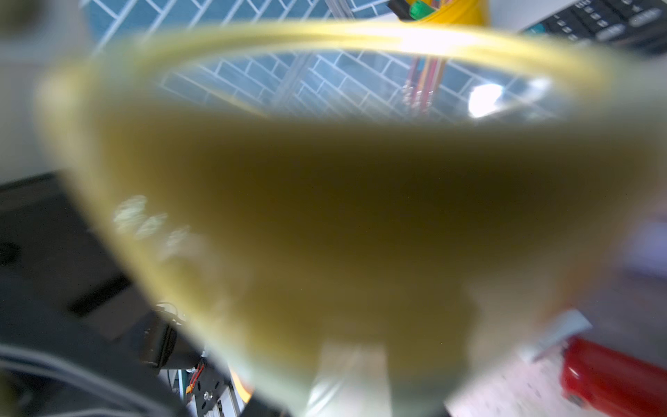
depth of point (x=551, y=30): 26.6 centimeters
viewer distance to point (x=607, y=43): 22.1 centimeters
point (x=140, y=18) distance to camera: 43.9 centimeters
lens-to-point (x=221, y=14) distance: 50.5 centimeters
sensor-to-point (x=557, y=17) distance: 27.0 centimeters
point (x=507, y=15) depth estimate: 33.4 centimeters
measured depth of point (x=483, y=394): 19.0 centimeters
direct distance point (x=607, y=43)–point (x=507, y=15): 16.1 centimeters
